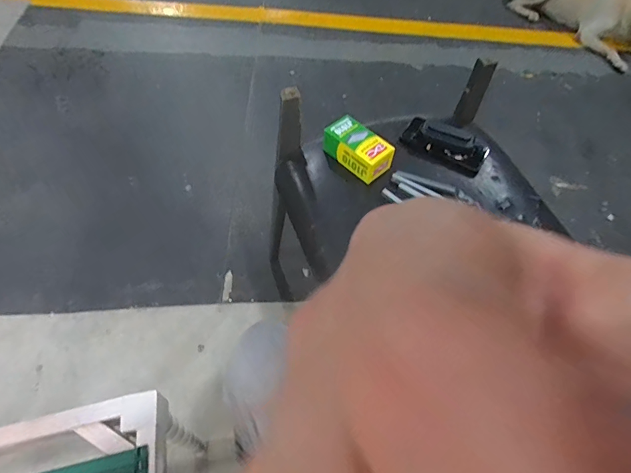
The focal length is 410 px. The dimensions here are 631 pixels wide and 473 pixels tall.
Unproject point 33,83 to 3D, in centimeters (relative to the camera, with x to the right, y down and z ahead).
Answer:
(-106.7, -58.1, 155.5)

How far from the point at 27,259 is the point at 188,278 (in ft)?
1.579

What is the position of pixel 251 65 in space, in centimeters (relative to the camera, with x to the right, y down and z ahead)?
(-25.4, -68.3, 163.7)

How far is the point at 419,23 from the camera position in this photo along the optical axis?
1.831m

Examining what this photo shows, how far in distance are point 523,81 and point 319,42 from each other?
2.909 ft

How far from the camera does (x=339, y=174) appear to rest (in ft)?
2.512

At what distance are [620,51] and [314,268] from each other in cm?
193.9

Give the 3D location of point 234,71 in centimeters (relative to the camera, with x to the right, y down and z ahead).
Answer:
(-32.0, -65.3, 162.0)

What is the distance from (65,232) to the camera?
123.9 cm

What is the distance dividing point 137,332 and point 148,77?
104.6 centimetres

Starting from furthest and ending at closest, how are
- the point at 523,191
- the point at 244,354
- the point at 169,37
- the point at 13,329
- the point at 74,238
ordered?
the point at 169,37 > the point at 74,238 > the point at 13,329 > the point at 523,191 > the point at 244,354

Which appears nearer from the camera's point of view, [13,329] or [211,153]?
[13,329]

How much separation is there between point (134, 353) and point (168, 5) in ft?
4.929

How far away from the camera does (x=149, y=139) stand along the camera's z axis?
4.703 feet

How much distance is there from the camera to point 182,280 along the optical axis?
1.137 m

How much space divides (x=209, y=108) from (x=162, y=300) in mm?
781

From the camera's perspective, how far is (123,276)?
1.155 metres

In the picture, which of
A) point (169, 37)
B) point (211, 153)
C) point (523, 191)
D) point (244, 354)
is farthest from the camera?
point (169, 37)

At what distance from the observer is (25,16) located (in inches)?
70.86

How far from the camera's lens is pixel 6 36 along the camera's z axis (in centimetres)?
175.9

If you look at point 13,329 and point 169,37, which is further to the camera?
point 169,37

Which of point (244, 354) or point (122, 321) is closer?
point (244, 354)

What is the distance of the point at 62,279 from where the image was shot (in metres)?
1.149
